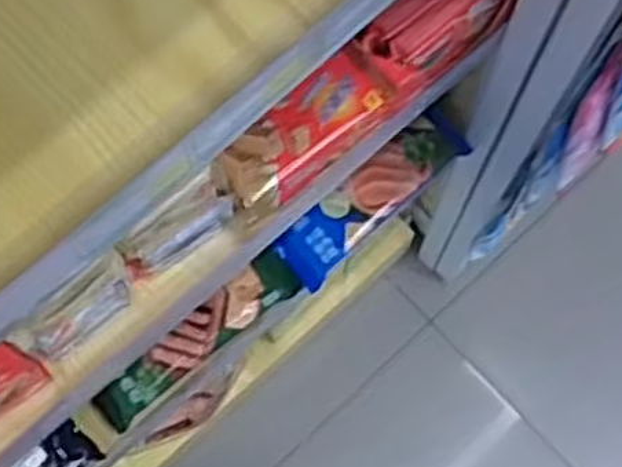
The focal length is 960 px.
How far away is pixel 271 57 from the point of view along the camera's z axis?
46.7cm

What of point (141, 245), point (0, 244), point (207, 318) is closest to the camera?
point (0, 244)

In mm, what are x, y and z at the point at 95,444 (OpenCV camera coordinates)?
(-201, 197, 903)

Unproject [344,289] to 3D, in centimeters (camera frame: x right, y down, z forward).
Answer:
(4.5, 7.5, 127.2)

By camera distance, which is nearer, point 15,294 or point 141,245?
point 15,294

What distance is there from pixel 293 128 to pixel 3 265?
27.3 centimetres

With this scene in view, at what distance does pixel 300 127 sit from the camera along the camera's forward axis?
2.190 ft

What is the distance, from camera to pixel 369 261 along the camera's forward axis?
129.3cm

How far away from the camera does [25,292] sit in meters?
0.447

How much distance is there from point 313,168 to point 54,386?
0.770 ft

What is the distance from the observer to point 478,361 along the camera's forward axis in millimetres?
2321

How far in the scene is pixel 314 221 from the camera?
0.937m

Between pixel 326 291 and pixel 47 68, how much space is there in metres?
0.806

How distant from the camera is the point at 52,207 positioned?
0.448 m

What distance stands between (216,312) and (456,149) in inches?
11.65

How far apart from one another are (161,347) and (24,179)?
0.453m

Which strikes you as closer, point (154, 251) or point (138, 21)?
point (138, 21)

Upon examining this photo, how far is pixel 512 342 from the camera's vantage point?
2.263 metres

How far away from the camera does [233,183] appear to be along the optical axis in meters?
0.645

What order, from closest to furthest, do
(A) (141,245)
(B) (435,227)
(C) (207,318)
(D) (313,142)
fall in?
(A) (141,245) < (D) (313,142) < (C) (207,318) < (B) (435,227)

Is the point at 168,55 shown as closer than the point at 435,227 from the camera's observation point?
Yes

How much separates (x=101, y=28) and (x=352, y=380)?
992mm

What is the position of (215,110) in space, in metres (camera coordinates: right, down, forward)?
(-0.045, -0.058, 0.460)
